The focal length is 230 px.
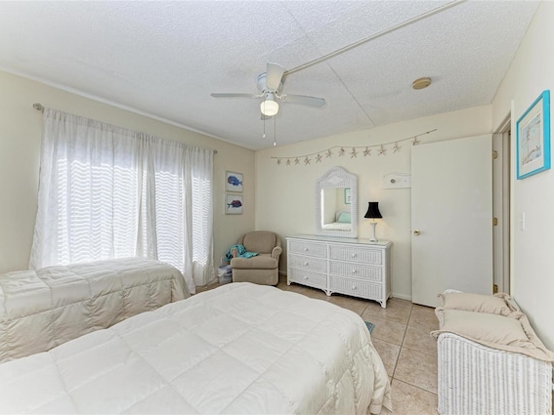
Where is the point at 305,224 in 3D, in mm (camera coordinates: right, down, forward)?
(516, 299, 4147)

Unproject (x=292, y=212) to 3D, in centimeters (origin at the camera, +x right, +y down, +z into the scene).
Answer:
(30, 9, 430)

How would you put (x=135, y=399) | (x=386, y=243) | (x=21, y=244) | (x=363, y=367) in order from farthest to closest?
(x=386, y=243) → (x=21, y=244) → (x=363, y=367) → (x=135, y=399)

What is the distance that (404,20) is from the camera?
1.50 m

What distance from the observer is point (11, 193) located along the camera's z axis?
220 centimetres

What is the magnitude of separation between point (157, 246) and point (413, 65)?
3.54m

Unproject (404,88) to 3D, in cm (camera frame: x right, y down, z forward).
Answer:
(131, -122, 234)

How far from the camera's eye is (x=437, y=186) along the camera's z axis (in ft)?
9.47

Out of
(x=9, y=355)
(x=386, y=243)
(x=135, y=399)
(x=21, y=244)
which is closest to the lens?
(x=135, y=399)

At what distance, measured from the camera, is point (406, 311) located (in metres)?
2.87

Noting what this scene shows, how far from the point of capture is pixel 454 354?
4.46ft

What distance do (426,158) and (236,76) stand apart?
2.53 metres

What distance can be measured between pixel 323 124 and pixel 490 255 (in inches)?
102

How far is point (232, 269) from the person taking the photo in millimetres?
3745

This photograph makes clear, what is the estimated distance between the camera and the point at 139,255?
118 inches

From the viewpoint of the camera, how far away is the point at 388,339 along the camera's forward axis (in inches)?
89.6

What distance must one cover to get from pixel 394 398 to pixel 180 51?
9.92 ft

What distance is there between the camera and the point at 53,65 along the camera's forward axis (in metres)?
2.07

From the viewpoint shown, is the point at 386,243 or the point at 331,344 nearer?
the point at 331,344

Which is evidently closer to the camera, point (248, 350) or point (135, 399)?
point (135, 399)

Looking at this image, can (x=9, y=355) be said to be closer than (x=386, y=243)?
Yes

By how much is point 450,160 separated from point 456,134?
0.38 m

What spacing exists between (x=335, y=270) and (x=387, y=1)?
2.98 metres
